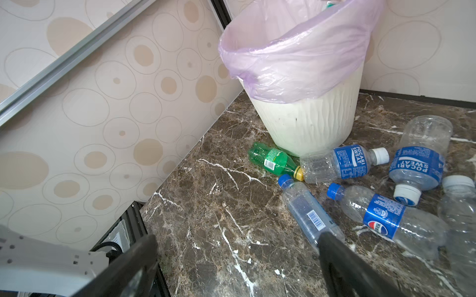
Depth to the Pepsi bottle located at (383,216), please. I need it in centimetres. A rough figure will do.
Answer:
26 cm.
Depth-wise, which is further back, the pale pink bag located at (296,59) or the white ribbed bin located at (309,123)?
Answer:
The white ribbed bin.
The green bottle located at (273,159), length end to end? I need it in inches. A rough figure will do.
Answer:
6 in.
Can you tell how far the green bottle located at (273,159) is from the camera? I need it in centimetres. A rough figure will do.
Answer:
41 cm.
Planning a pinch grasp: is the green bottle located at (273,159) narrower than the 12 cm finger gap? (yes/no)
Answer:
Yes.
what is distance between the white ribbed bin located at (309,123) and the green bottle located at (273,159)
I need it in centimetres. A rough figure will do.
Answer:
12 cm.
